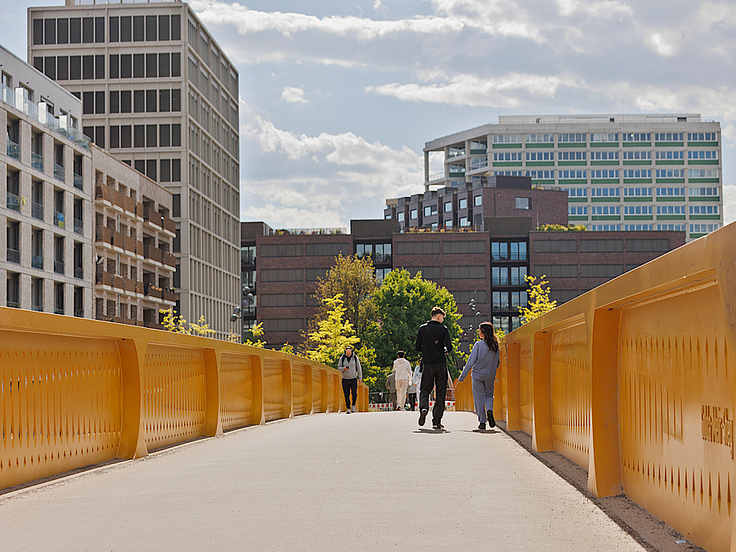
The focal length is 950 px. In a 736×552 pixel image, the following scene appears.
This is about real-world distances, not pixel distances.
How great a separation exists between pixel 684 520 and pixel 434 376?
9357 mm

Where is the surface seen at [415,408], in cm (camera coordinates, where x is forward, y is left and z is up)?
(3775, -188, -528)

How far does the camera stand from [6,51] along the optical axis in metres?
56.4

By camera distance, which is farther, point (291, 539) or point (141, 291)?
point (141, 291)

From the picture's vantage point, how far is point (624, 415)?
5.92 m

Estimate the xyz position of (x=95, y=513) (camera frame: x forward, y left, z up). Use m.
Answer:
(5.64, 1.62, -1.42)

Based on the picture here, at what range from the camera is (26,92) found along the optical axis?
191 feet

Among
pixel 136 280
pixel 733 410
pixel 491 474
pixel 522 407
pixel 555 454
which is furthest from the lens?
pixel 136 280

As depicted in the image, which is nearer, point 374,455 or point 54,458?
point 54,458

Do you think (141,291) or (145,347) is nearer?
(145,347)

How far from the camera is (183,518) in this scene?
5.38 m

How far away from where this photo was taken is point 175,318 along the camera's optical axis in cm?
7812

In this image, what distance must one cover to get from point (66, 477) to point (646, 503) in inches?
174

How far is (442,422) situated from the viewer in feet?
52.7

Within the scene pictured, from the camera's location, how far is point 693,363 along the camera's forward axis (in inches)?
176

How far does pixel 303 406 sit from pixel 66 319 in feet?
48.0

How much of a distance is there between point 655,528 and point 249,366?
10.5 meters

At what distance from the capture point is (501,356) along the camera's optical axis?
1403 cm

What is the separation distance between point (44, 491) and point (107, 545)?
7.11 ft

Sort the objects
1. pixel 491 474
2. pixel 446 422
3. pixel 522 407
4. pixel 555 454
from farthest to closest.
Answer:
pixel 446 422, pixel 522 407, pixel 555 454, pixel 491 474

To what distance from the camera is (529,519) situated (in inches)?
208

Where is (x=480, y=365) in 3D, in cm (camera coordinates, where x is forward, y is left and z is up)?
(1386, -165, -132)

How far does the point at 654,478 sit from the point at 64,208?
58.9 metres
